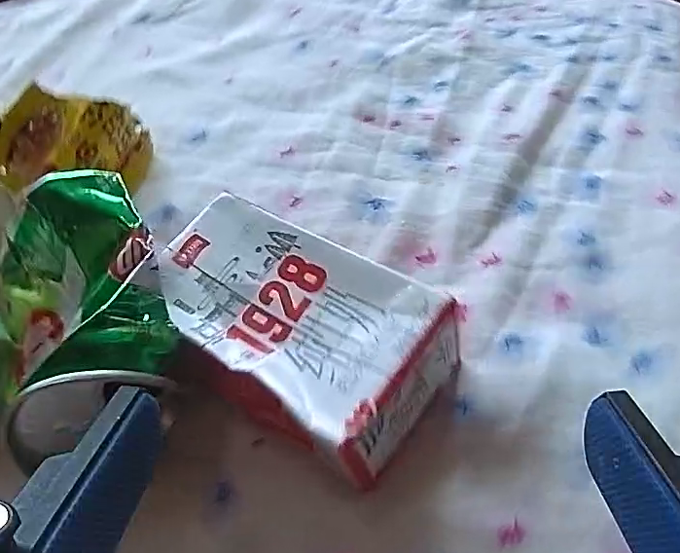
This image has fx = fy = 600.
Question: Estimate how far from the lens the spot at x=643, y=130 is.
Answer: Looks like 20.0 cm.

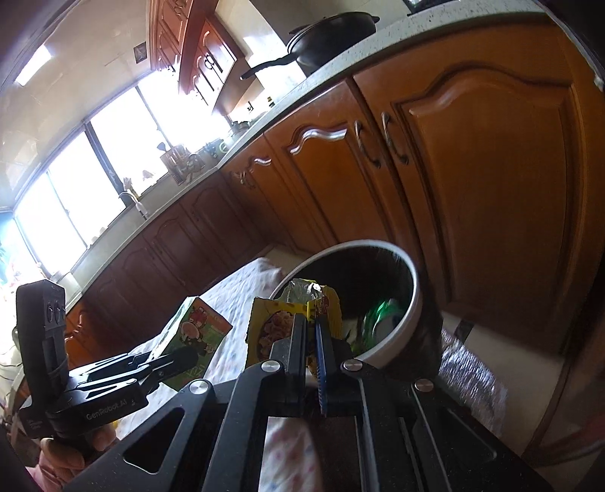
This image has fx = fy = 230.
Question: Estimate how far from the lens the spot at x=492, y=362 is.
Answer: Looks like 43.6 cm.

